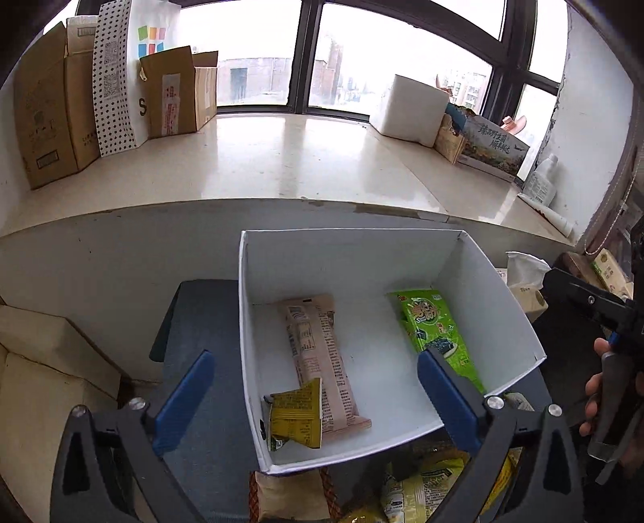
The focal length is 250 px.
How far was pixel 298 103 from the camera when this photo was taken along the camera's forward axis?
1.996 ft

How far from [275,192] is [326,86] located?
60.2 cm

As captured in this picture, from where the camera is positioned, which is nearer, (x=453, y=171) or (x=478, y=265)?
(x=478, y=265)

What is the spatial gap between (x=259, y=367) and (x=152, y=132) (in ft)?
1.82

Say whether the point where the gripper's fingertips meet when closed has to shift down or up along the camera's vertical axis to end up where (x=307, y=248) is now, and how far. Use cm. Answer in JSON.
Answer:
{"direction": "up", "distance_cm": 6.8}

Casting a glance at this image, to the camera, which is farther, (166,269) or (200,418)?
(166,269)

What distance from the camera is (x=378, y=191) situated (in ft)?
1.01

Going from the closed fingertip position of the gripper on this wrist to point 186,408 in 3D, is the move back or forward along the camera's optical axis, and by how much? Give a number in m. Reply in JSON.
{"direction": "back", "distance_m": 0.055}

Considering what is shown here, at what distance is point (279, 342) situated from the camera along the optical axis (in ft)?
0.93

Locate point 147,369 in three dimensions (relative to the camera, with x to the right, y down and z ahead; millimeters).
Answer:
(-497, 262, 562)

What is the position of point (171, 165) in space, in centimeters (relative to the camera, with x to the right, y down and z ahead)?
(-22.7, -17.6, 30.6)

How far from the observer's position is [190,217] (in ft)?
0.84

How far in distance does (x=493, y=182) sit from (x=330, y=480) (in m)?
0.74

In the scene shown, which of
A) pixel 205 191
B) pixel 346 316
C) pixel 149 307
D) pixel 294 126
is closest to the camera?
pixel 205 191

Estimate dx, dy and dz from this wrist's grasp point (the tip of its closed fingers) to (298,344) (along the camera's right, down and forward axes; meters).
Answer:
(-0.021, 0.038, 0.136)

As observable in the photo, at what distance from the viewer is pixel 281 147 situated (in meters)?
0.38

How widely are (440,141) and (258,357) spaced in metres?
0.67

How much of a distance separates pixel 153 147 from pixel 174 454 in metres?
0.52

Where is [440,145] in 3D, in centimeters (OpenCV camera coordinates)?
(33.3, -36.6, 54.2)

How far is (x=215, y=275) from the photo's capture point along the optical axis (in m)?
0.33

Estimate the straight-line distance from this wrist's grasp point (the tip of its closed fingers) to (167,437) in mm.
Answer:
90

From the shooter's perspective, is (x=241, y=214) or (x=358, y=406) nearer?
(x=358, y=406)

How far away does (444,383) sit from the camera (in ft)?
0.26

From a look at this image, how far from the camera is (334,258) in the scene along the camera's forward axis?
11.03 inches

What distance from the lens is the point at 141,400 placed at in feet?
0.20

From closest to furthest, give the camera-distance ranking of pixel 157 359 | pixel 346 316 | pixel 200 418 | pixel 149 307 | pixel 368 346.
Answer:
pixel 200 418 < pixel 368 346 < pixel 346 316 < pixel 149 307 < pixel 157 359

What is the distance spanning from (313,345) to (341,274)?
93 mm
